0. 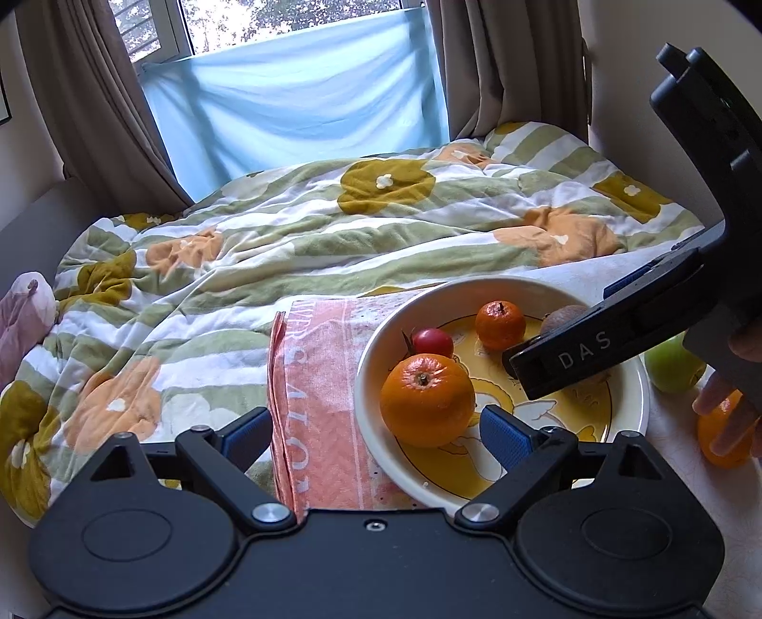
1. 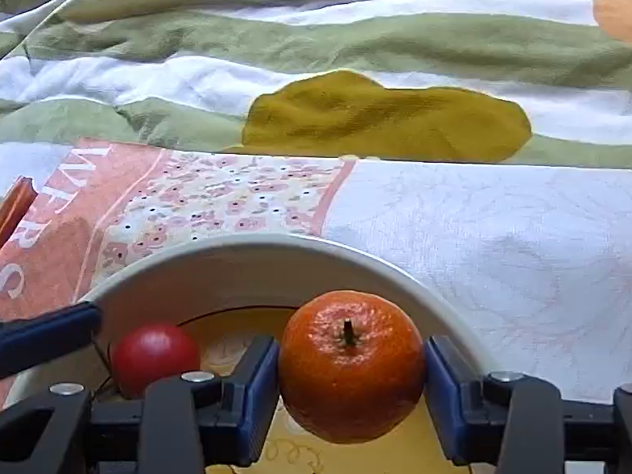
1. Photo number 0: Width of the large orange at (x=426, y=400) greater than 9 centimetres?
No.
